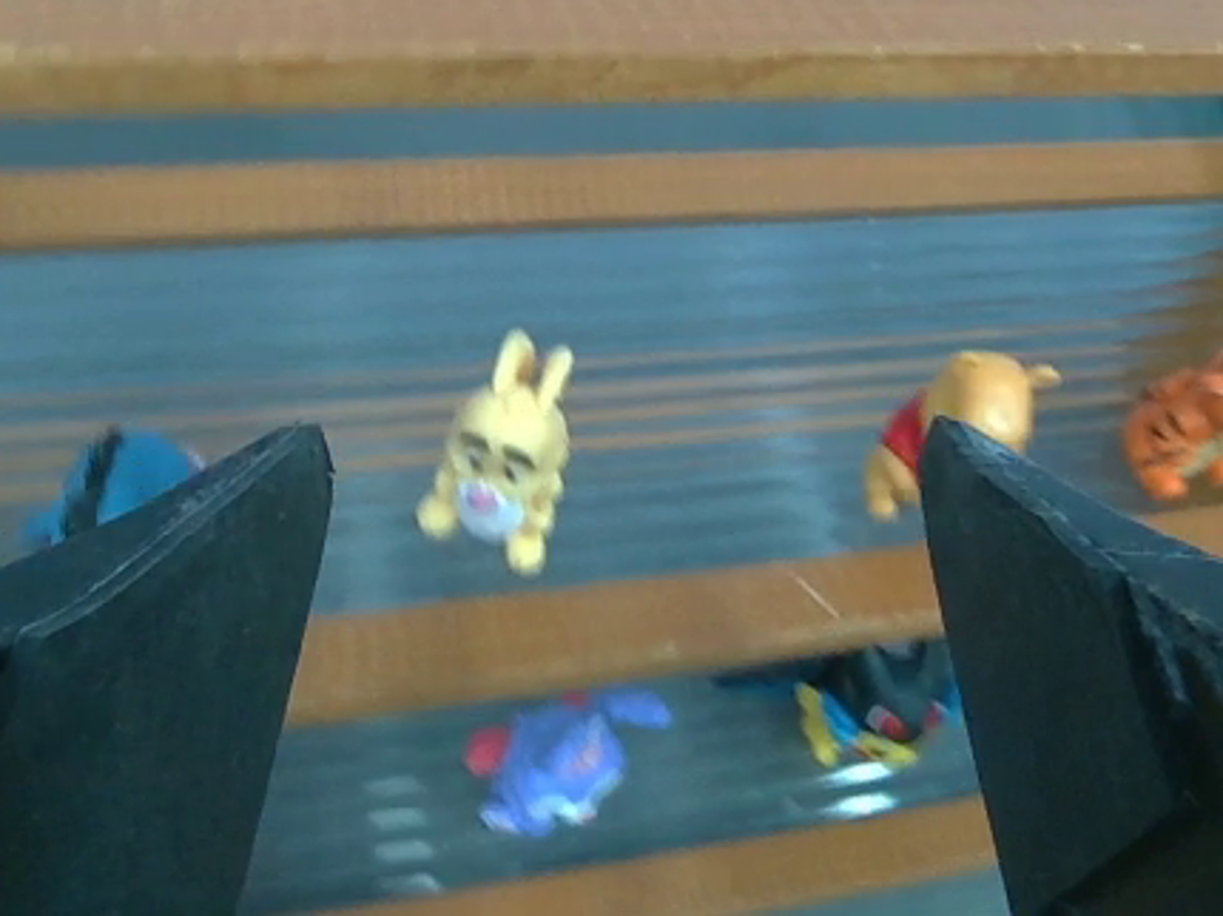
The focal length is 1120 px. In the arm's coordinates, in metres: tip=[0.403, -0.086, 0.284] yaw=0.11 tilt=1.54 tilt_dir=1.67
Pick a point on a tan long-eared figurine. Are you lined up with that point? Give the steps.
Tan long-eared figurine: pixel (499, 479)
Spot straight below the gripper: (490, 862)
Offset right in the image ≈ -0.013 m
Offset up in the image ≈ 0.037 m
Image right, in the arm's axes = (cos(yaw), sin(yaw)) = (cos(0.11), sin(0.11)) = (0.994, 0.110)
Image up, in the arm's axes = (-sin(yaw), cos(yaw)) = (-0.110, 0.994)
Move = offset right × image right + offset up × image up = -0.013 × (0.994, 0.110) + 0.037 × (-0.110, 0.994) = (-0.017, 0.035) m
Goal = tip + move = (0.403, -0.086) + (-0.017, 0.035) = (0.386, -0.051) m
Distance to move = √((-0.017)² + 0.035²) = 0.039 m
Lined up (within 0.02 m)? 0.039 ≥ 0.02, so no
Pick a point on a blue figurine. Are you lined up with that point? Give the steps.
Blue figurine: pixel (126, 470)
Spot straight below the gripper: (490, 862)
Offset right in the image ≈ -0.084 m
Offset up in the image ≈ 0.029 m
Image right, in the arm's axes = (cos(yaw), sin(yaw)) = (cos(0.11), sin(0.11)) = (0.994, 0.110)
Image up, in the arm's axes = (-sin(yaw), cos(yaw)) = (-0.110, 0.994)
Move = offset right × image right + offset up × image up = -0.084 × (0.994, 0.110) + 0.029 × (-0.110, 0.994) = (-0.087, 0.020) m
Goal = tip + move = (0.403, -0.086) + (-0.087, 0.020) = (0.316, -0.066) m
Distance to move = √((-0.087)² + 0.020²) = 0.089 m
Lined up (within 0.02 m)? 0.089 ≥ 0.02, so no
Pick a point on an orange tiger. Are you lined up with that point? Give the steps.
Orange tiger: pixel (1218, 419)
Spot straight below the gripper: (490, 862)
Offset right in the image ≈ 0.158 m
Offset up in the image ≈ 0.068 m
Image right, in the arm's axes = (cos(yaw), sin(yaw)) = (cos(0.11), sin(0.11)) = (0.994, 0.110)
Image up, in the arm's axes = (-sin(yaw), cos(yaw)) = (-0.110, 0.994)
Move = offset right × image right + offset up × image up = 0.158 × (0.994, 0.110) + 0.068 × (-0.110, 0.994) = (0.150, 0.085) m
Goal = tip + move = (0.403, -0.086) + (0.150, 0.085) = (0.553, -0.001) m
Distance to move = √(0.150² + 0.085²) = 0.172 m
Lined up (within 0.02 m)? 0.172 ≥ 0.02, so no
